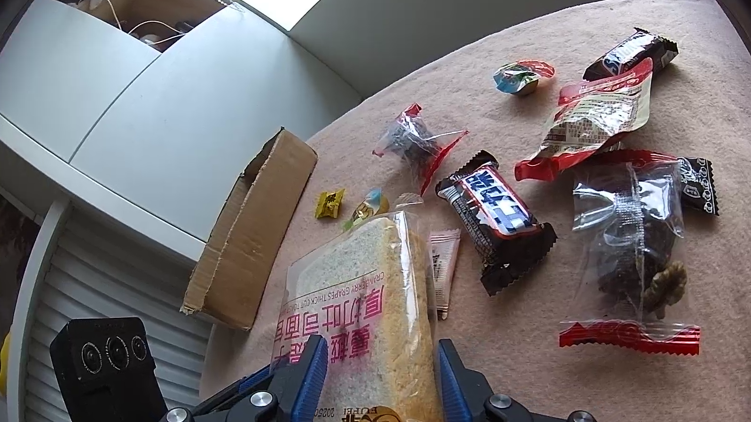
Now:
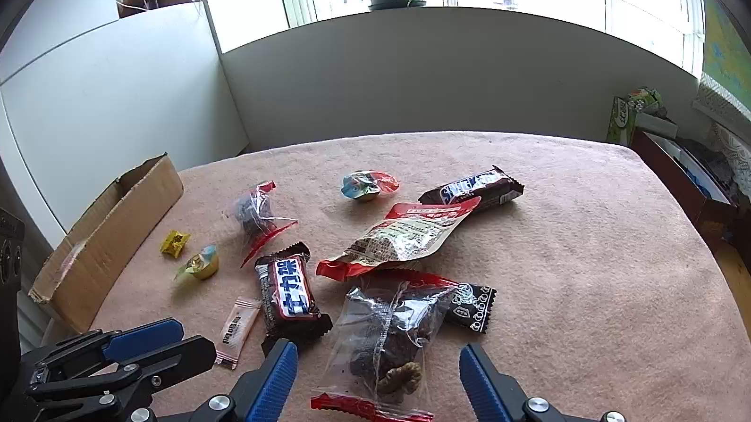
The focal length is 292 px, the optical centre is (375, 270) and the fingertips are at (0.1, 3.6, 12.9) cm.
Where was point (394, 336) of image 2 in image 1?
[651, 230]
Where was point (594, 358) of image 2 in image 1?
out of view
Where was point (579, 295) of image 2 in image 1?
out of view
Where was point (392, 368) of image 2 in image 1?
[657, 272]
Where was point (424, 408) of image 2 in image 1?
[684, 321]
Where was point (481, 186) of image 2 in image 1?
[640, 49]
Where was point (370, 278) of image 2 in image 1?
[586, 167]
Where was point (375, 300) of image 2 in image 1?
[607, 191]
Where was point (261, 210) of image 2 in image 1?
[419, 132]
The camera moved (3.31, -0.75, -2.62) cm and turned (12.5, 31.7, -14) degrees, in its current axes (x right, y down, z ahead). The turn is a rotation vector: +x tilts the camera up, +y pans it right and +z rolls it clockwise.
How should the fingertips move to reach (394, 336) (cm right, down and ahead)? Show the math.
In image 1: (651, 230)
Lens distortion: too large to triangulate
Depth by eye: about 12.1 cm
Right of the camera = (x - centre x) * depth / focal length = (394 - 375) * 12.1 / 292 = 0.8 cm
Down from the camera = (y - centre y) * depth / focal length = (336 - 270) * 12.1 / 292 = 2.7 cm
Offset = (right, down, depth) - fingertips = (0.8, 2.7, 12.1) - (0.1, 3.6, 12.9) = (0.7, -0.9, -0.8) cm
Is that point where the fingertips would close? yes
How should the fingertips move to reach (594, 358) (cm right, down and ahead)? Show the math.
In image 1: out of view, so can't triangulate
Depth by eye: about 11.8 cm
Right of the camera: about 11.7 cm
Down from the camera: about 4.8 cm
Offset = (right, down, depth) - fingertips = (11.7, 4.8, 11.8) - (0.1, 3.6, 12.9) = (11.6, 1.2, -1.1) cm
Is that point where the fingertips would close? no
